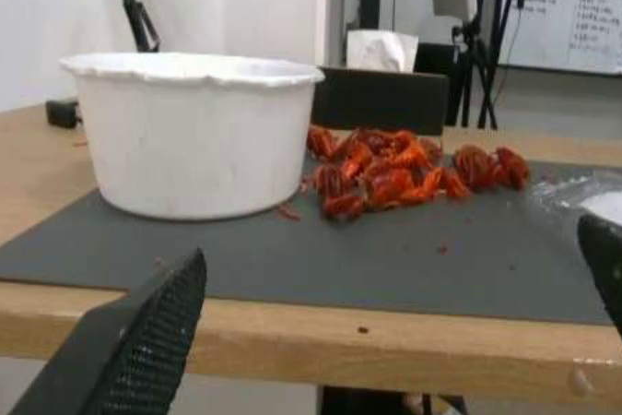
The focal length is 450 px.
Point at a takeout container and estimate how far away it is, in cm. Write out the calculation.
Position in the image: (196, 136)
Endpoints: (87, 136), (305, 136)
Size in the image = 305 - 87 = 218 px
Actual size: about 18.0 cm
Distance from the camera = focal length * actual size / size in the image = 450 * 18.0 / 218 = 37.2 cm
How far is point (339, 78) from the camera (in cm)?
74.7
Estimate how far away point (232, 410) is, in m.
1.06
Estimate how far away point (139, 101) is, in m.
0.33
